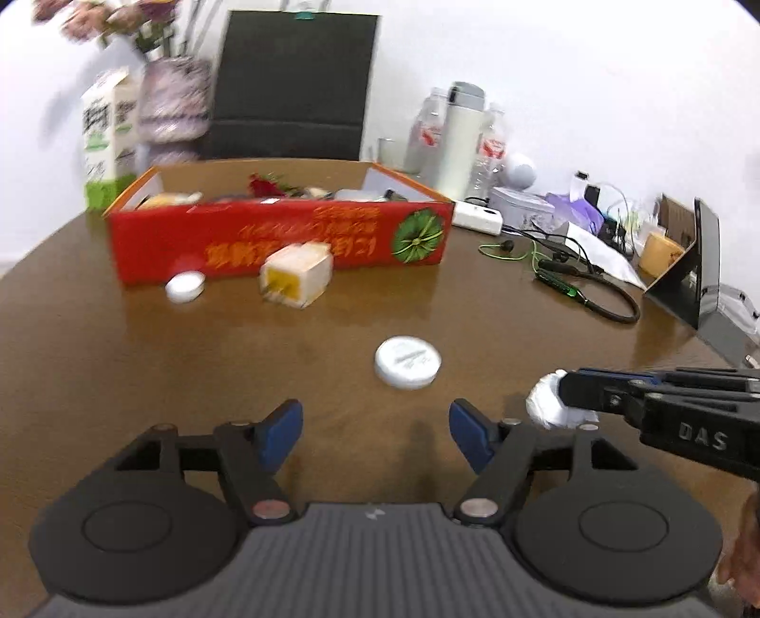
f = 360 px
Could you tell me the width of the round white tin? 4.0 centimeters
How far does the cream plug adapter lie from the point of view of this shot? 25.6 centimeters
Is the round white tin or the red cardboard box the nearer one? the round white tin
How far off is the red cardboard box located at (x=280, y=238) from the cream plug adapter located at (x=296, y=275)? 5.5 centimeters
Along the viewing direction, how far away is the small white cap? 25.5 centimeters
